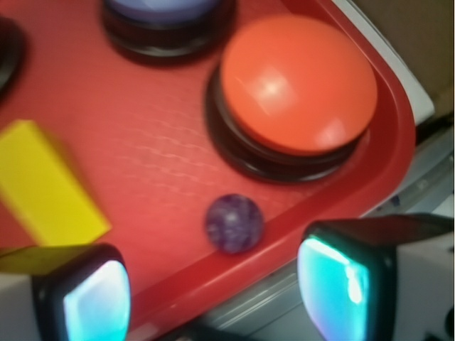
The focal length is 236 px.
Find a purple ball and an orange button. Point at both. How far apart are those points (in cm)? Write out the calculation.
Purple ball: pixel (235, 224), depth ≈ 9.7 cm
Orange button: pixel (298, 82), depth ≈ 10.0 cm
Difference across the image ≈ 6.6 cm
Depth difference = 10.0 − 9.7 = 0.3 cm
Straight-line distance = √(difference across the image² + depth difference²) = √(6.6² + 0.3²) = 6.6 cm
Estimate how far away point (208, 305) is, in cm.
9.5
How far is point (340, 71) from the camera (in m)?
0.102
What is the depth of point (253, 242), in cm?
10.0
